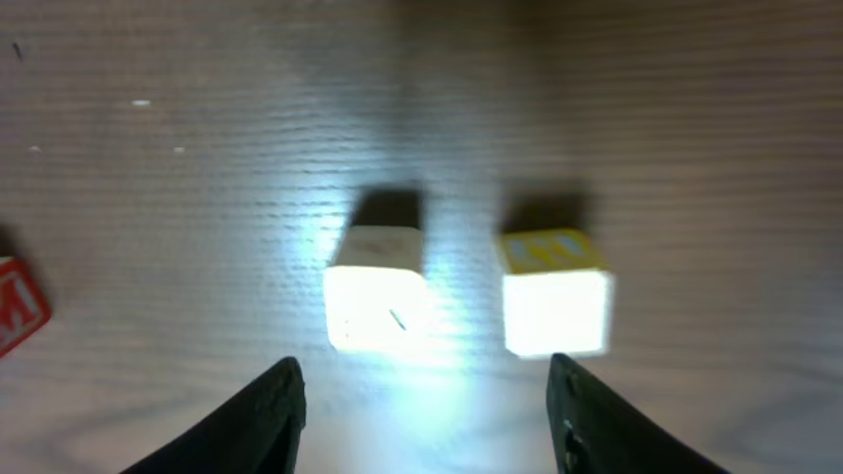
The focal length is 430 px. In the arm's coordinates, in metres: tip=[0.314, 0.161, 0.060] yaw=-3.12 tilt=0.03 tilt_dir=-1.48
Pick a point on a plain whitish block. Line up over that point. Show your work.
Plain whitish block: pixel (376, 285)
Where the gripper would land: (418, 296)
Gap right in the image ≈ -0.013 m
Gap up in the image ≈ 0.004 m
Image right, in the arm's axes = (cos(yaw), sin(yaw)) = (cos(-3.12), sin(-3.12)) = (-1.000, -0.022)
Image up, in the arm's axes = (-sin(yaw), cos(yaw)) = (0.022, -1.000)
Move = gap right · image right + gap up · image up = -0.013 · (-1.000, -0.022) + 0.004 · (0.022, -1.000) = (0.013, -0.004) m
Goal = tip + move = (0.314, 0.161) + (0.013, -0.004) = (0.327, 0.157) m
Distance to move = √(0.013² + (-0.004)²) = 0.014 m
Lined up before the move (within 0.02 m)? 0.014 < 0.02, so yes
